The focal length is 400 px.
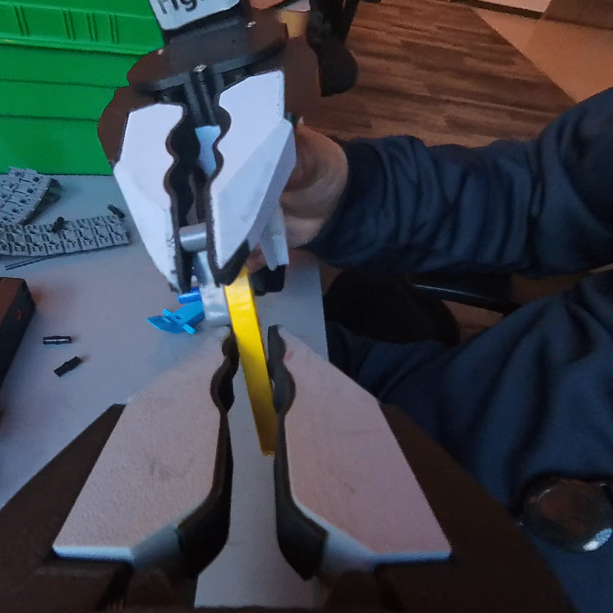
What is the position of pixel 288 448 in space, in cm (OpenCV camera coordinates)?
(-0.4, 3.0, 8.0)

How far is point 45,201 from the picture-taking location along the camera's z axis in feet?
1.08

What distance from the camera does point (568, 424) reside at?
7.97 inches

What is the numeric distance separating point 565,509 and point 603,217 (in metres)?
0.25

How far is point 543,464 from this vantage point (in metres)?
0.20

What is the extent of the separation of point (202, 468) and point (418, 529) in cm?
4.1

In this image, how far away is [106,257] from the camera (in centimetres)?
29.9

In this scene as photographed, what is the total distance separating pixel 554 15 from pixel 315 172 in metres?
6.39

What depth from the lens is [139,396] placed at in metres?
0.09

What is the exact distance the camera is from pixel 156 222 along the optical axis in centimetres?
12.2

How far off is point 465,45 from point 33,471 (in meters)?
4.74

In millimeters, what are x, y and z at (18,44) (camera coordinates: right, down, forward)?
(-206, -182, 286)

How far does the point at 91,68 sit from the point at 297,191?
0.20 m

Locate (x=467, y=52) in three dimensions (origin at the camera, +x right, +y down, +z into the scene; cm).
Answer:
(128.8, -206.6, 391.9)

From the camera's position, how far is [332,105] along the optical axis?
8.311 feet

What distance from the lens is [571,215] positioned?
0.35m

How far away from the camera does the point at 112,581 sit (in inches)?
2.00
